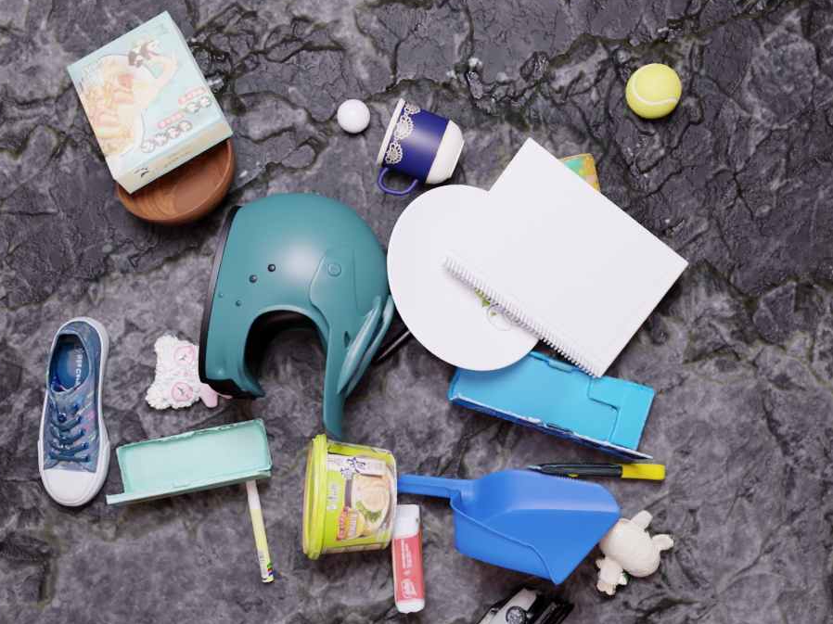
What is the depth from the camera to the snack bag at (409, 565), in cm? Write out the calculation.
Edges: (404, 504), (411, 612)
Actual span parallel to the image plane: about 13.3 cm
Span in pixels = sqrt((411 - 404)^2 + (612 - 504)^2) = 108 px
Focal length: about 850 px
Distance = focal length * actual span / span in pixels = 850 * 13.3 / 108 = 104.7 cm
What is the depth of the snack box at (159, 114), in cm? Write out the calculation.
Edges: (111, 42), (180, 165)
Actual span parallel to the image plane: about 16.9 cm
Span in pixels = sqrt((180 - 111)^2 + (165 - 42)^2) = 141 px
Distance = focal length * actual span / span in pixels = 850 * 16.9 / 141 = 101.9 cm
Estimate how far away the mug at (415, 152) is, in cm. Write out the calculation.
Edges: (429, 111), (394, 195)
Actual span parallel to the image plane: about 11.1 cm
Span in pixels = sqrt((429 - 394)^2 + (195 - 111)^2) = 91 px
Distance = focal length * actual span / span in pixels = 850 * 11.1 / 91 = 103.7 cm
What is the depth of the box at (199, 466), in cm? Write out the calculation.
Edges: (106, 495), (271, 464)
Actual span parallel to the image plane: about 20.4 cm
Span in pixels = sqrt((271 - 106)^2 + (495 - 464)^2) = 168 px
Distance = focal length * actual span / span in pixels = 850 * 20.4 / 168 = 103.2 cm
